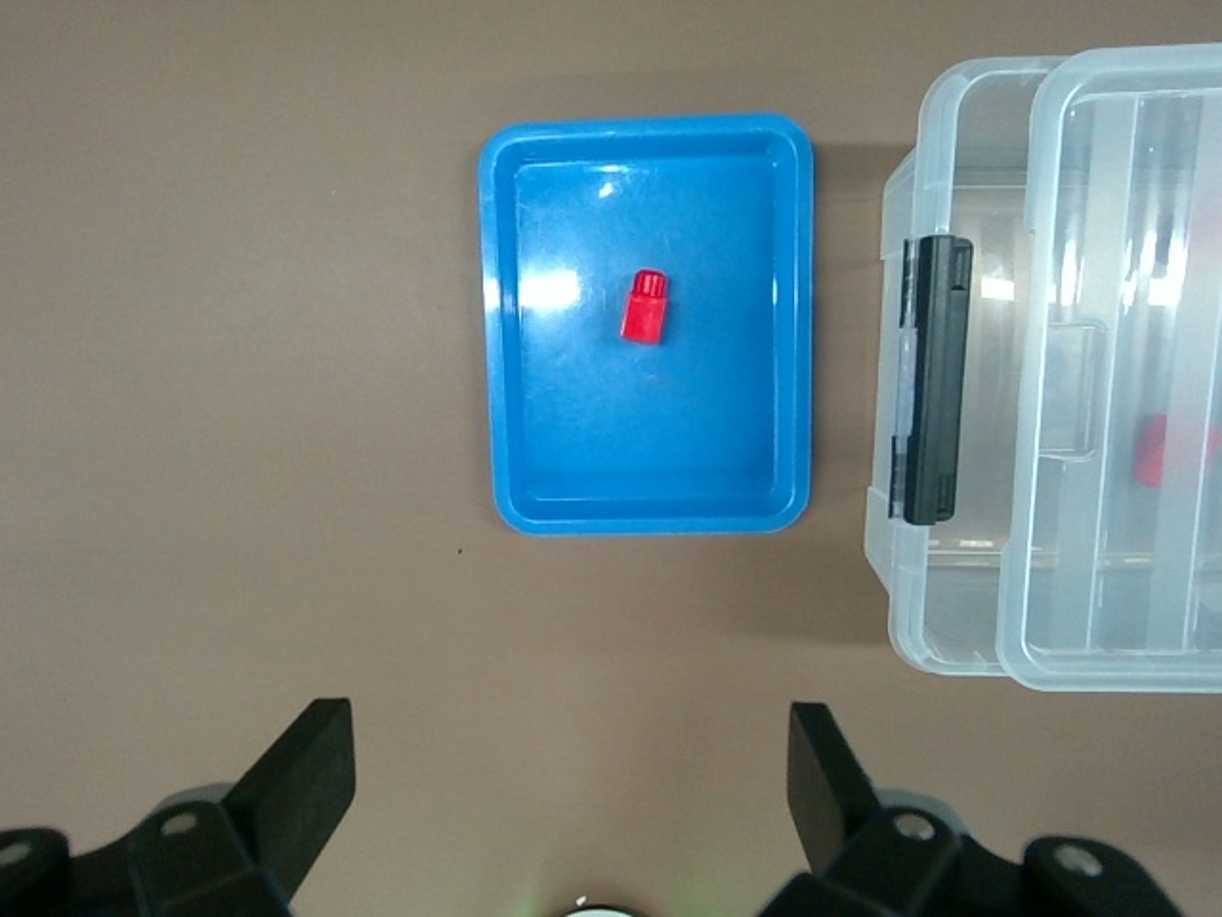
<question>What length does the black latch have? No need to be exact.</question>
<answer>roughly 7 inches</answer>
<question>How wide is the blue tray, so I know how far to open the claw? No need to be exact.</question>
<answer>roughly 10 inches</answer>
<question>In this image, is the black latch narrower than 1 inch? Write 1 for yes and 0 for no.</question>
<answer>0</answer>
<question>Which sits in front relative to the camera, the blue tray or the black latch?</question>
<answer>the black latch</answer>
